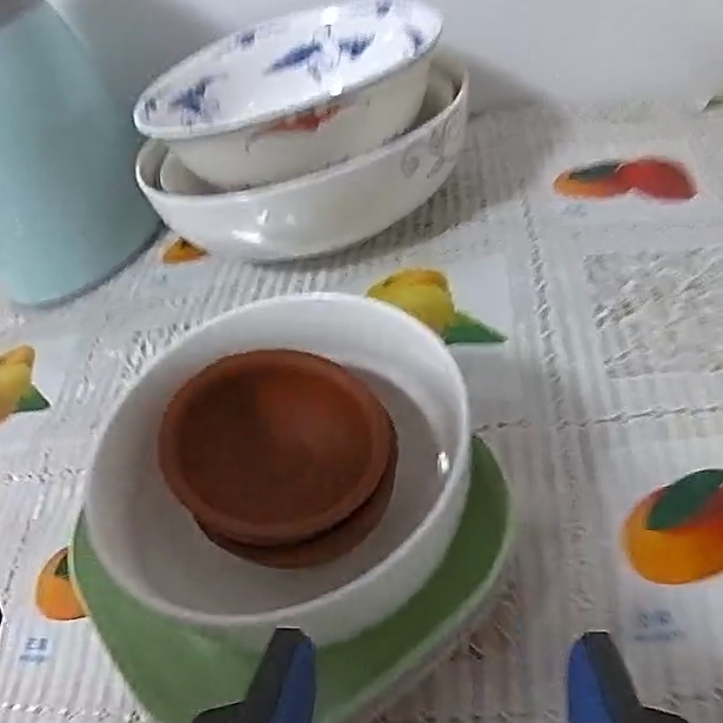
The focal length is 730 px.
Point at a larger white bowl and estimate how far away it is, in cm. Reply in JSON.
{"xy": [309, 193], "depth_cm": 32.1}
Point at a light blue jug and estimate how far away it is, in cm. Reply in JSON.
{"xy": [15, 135], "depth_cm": 33.8}
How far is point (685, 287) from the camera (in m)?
0.33
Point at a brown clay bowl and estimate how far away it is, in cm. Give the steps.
Position in the image: (273, 440)
Endpoints: (157, 438), (394, 477)
Apparent span = √((394 − 157)² + (477 − 438)²) = 240 px
True span ≈ 7.5 cm
Distance = focal length × true span ÷ apparent span = 730 × 7.5 ÷ 240 = 22.8 cm
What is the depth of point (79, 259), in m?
0.41
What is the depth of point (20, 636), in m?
0.27
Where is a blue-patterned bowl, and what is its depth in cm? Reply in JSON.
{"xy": [296, 78], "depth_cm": 42.6}
